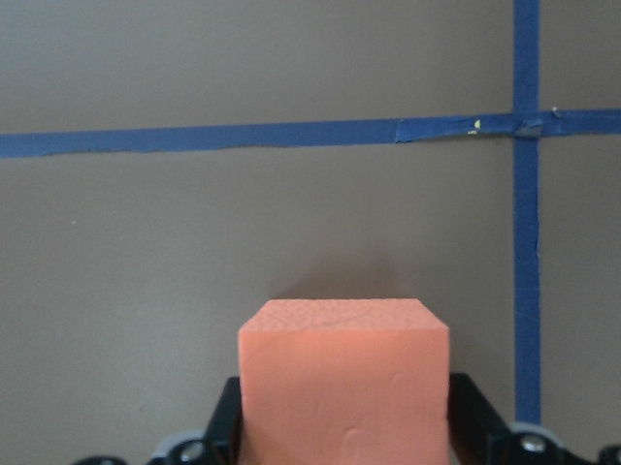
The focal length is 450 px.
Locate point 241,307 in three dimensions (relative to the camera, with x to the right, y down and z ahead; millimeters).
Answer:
(-29, 30, 185)

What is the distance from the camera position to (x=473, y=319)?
17.9 cm

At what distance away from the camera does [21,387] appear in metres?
0.19

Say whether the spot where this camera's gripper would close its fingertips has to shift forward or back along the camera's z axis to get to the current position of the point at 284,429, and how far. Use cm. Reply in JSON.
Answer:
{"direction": "back", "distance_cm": 3.9}

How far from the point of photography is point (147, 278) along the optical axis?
0.19 metres

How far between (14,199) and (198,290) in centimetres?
8.8

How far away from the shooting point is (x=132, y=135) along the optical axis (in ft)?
0.61

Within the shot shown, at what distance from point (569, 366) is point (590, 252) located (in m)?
0.05

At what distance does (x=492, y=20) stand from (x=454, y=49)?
19 mm

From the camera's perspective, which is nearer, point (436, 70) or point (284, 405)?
point (284, 405)

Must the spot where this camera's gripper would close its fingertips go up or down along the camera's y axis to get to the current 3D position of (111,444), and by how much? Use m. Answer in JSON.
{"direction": "down", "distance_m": 0.031}

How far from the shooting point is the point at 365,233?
0.18 metres

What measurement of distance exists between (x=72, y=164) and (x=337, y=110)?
0.11 meters

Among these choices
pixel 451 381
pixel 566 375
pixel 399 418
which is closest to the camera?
pixel 399 418

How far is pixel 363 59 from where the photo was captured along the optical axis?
0.18 metres

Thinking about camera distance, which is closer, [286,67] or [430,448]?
[430,448]

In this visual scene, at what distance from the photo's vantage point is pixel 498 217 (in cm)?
17.8

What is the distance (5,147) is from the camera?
0.19 m

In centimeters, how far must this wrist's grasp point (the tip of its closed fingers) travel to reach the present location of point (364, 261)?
5.2

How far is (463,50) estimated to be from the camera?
0.585ft

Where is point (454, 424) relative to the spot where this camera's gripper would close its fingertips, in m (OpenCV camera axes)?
(0.034, 0.004, -0.016)

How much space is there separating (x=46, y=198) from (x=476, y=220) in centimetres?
17.8

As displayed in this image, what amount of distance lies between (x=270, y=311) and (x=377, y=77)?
0.10 meters

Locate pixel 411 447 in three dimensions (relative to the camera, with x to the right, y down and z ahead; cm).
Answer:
(2.7, 5.7, 12.0)

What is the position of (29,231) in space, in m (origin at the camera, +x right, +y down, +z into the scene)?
(-0.119, -0.001, 0.190)

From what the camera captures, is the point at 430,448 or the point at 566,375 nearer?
the point at 430,448

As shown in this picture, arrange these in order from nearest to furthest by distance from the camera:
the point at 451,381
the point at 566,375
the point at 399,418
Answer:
the point at 399,418 → the point at 451,381 → the point at 566,375
